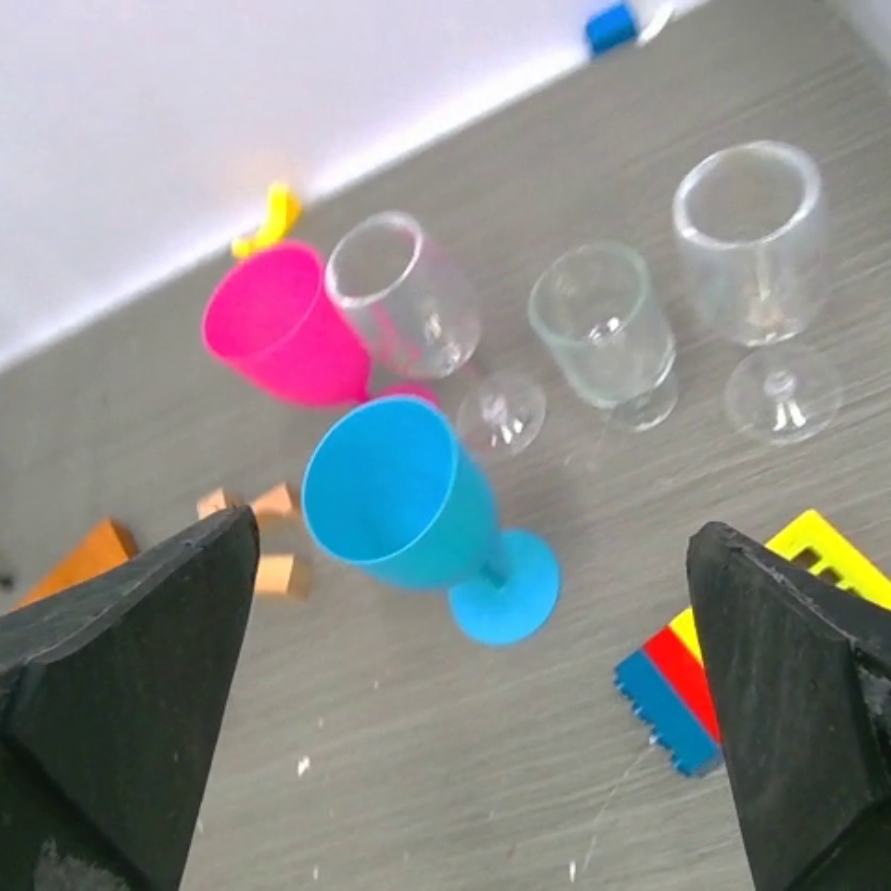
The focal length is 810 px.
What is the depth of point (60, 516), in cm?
71.2
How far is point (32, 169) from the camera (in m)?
0.716
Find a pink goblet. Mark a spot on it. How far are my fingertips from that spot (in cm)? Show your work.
Where the fingertips would meet: at (466, 539), depth ≈ 14.9 cm
Pink goblet: at (279, 288), depth ≈ 50.0 cm
Forward = object depth - fingertip depth = 50.0 - 14.9 = 35.1 cm
Right of the fingertips ≈ -12.4 cm
Down from the fingertips ≈ -11.6 cm
Distance = √(forward² + right² + down²) = √(35.1² + (-12.4)² + (-11.6)²) = 39.0 cm
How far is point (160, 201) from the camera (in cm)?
76.9
